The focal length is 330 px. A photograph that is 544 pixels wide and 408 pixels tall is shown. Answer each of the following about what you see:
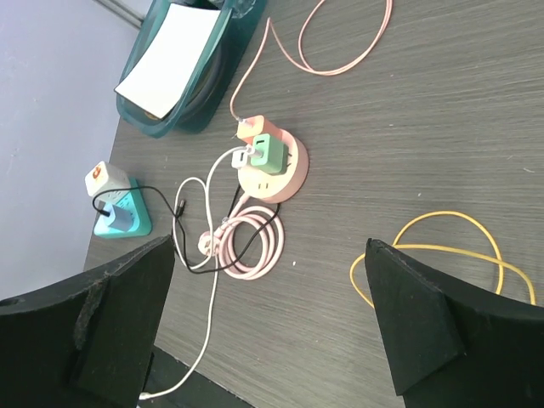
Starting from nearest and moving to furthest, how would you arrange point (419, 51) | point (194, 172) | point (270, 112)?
point (419, 51) < point (270, 112) < point (194, 172)

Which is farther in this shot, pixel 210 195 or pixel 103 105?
pixel 103 105

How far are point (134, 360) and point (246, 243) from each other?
0.376 meters

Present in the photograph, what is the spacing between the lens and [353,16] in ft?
1.477

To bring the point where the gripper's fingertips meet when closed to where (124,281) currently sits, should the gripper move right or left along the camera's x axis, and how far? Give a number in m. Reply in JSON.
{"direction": "left", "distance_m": 0.043}

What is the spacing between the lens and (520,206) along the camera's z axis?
0.975 ft

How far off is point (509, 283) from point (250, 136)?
0.312 meters

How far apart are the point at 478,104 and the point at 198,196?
0.422 meters

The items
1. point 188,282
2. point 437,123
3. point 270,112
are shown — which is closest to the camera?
point 437,123

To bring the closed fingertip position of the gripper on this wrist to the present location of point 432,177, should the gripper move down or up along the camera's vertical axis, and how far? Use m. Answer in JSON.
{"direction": "up", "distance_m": 0.046}

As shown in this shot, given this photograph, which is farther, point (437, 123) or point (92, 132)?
point (92, 132)

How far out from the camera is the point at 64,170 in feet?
2.603

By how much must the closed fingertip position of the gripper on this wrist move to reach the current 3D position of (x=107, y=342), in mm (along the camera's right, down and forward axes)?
(-43, 20, -58)

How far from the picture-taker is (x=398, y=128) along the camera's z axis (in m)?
0.381

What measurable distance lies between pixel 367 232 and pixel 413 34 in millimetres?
242

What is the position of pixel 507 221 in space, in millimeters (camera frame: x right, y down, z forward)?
(214, 16, 301)

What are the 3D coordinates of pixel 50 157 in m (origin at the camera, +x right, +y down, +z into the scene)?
(-0.520, -0.107, 0.769)

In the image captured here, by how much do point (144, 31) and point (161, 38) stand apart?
0.055 m

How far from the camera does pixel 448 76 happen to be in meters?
0.358

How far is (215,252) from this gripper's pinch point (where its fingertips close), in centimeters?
36.1

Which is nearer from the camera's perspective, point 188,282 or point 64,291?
point 64,291

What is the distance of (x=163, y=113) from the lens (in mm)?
533

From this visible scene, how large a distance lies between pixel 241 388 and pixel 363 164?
33.2 centimetres

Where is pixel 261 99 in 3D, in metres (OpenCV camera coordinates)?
(-0.019, -0.165, 0.528)

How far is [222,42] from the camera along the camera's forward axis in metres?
0.531

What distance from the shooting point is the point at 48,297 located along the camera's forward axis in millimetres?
77

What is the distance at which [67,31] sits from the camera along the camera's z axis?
772mm
